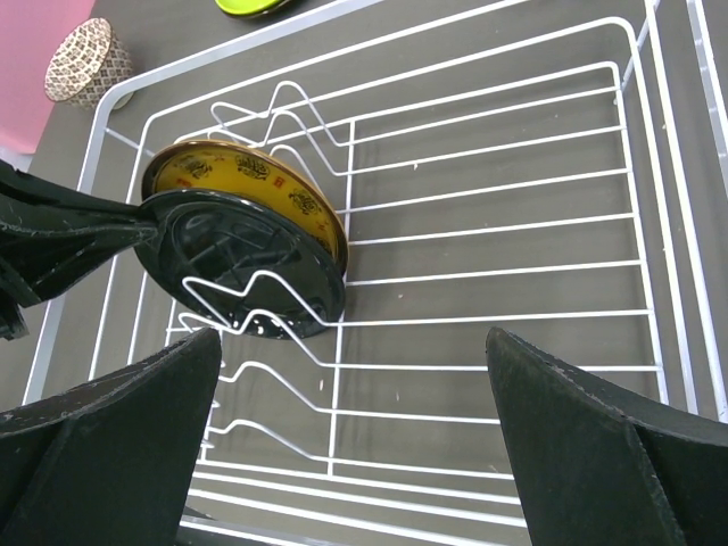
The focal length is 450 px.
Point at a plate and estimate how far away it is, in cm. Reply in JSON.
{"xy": [221, 165], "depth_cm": 28.5}
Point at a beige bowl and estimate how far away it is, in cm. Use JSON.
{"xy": [92, 61], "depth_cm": 50.0}
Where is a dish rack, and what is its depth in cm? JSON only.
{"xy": [463, 175], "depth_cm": 33.2}
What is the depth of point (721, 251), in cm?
25.0
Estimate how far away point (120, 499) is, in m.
0.086
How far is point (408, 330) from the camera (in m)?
0.317
